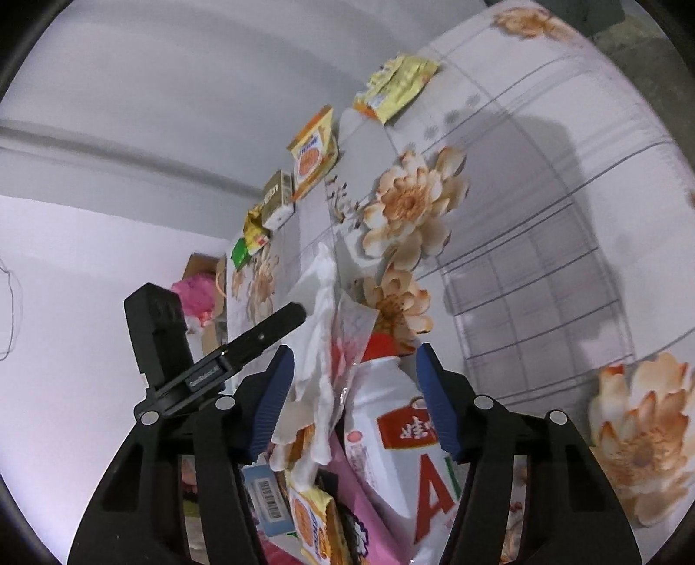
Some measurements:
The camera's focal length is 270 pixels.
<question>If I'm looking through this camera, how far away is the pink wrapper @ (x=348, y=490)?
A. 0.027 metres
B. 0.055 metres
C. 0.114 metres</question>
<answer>C</answer>
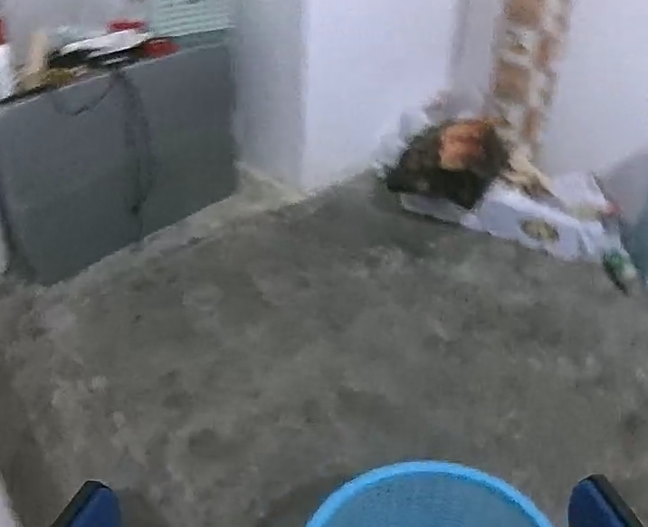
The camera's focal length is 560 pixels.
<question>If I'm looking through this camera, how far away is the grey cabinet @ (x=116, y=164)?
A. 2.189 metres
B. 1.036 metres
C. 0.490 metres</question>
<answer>B</answer>
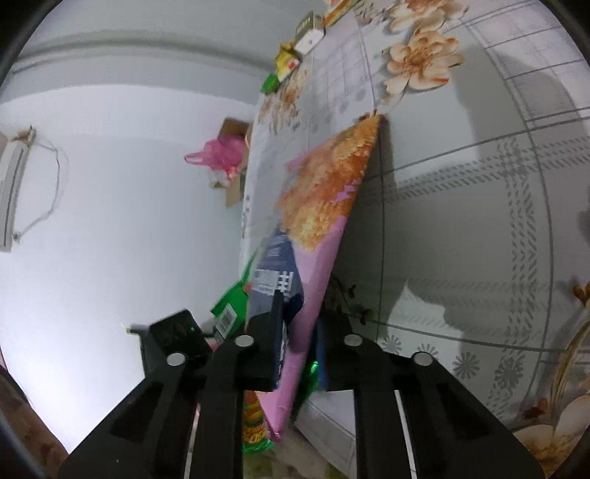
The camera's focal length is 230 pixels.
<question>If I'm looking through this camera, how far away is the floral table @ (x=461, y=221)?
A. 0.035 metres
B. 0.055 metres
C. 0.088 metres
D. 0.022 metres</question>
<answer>C</answer>
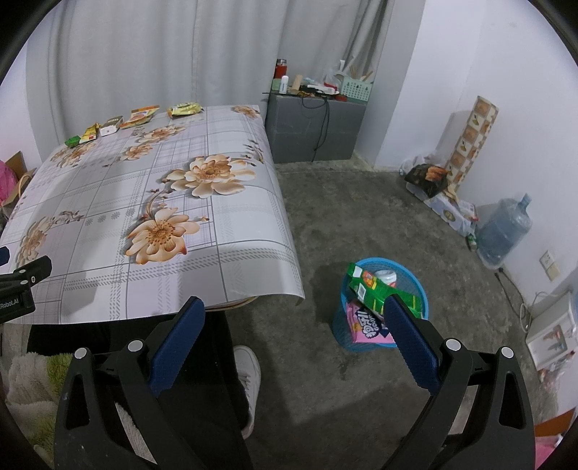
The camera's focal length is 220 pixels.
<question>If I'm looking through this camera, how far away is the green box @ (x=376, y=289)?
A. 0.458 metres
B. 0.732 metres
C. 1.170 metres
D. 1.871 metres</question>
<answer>A</answer>
